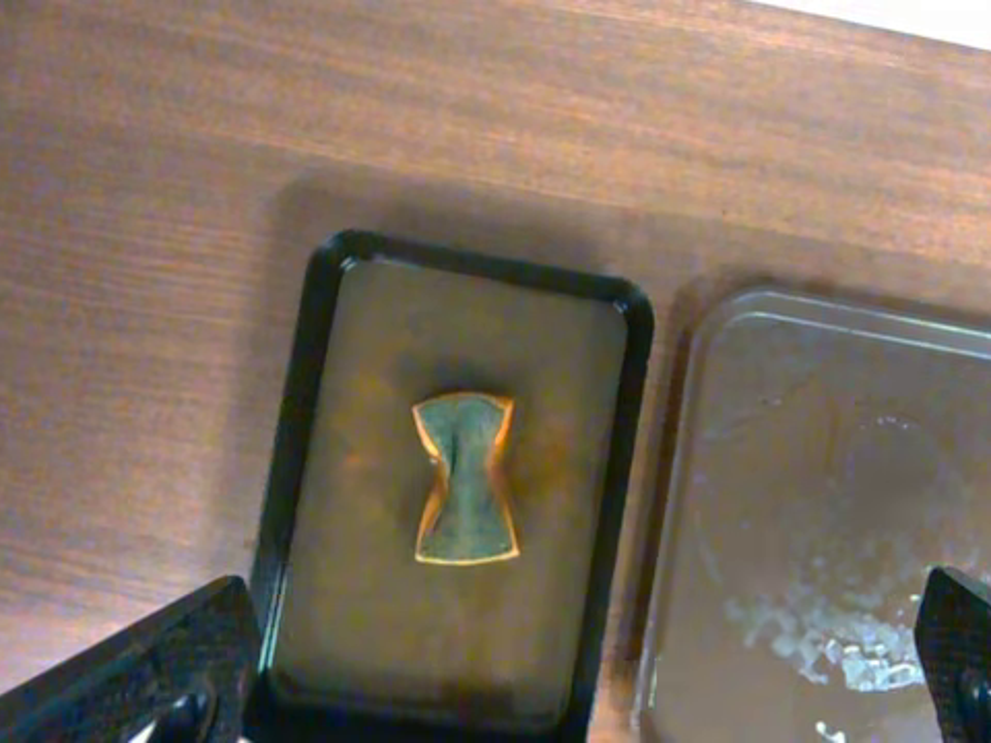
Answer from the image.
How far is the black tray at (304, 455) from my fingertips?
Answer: Around 328 millimetres, I'd say.
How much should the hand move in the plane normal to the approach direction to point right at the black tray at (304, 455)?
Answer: Go 164 millimetres to the left and 137 millimetres down.
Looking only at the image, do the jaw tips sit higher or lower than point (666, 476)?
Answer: The jaw tips are lower in the image.
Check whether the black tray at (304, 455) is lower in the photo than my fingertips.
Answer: No.
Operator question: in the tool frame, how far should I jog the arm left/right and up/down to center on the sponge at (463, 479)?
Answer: The alignment correction needed for the sponge at (463, 479) in gripper coordinates is 72 millimetres to the left and 144 millimetres down.
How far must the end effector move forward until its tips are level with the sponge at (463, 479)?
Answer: I'd say 236 millimetres.
